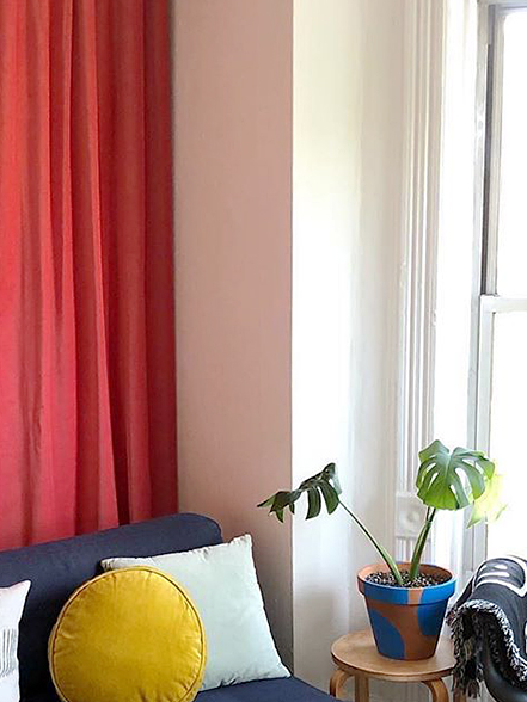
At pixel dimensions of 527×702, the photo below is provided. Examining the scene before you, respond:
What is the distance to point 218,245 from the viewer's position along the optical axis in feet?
11.9

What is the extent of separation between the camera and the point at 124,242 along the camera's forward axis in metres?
3.67

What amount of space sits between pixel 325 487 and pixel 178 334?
0.82 meters

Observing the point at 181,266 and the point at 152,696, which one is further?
the point at 181,266

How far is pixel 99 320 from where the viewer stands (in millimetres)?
3573

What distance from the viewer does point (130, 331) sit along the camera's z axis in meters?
3.67

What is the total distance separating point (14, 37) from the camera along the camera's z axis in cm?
342

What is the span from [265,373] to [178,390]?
0.39 metres

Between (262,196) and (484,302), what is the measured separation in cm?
65

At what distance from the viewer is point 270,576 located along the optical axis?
3549mm

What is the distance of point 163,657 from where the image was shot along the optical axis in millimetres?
3013

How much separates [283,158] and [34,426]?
0.94 m

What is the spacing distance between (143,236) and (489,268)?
93 cm

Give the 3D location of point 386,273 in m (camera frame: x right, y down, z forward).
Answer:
(0.32, -0.20, 3.56)

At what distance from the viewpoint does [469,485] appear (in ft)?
10.5

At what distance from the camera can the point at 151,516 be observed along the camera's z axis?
3.78 meters

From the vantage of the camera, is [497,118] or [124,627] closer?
[124,627]

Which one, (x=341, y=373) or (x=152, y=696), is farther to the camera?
(x=341, y=373)

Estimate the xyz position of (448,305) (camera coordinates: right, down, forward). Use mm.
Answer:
(476, -116, 3541)

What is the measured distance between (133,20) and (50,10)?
245mm

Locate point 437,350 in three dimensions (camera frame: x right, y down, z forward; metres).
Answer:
(0.44, 0.00, 3.49)
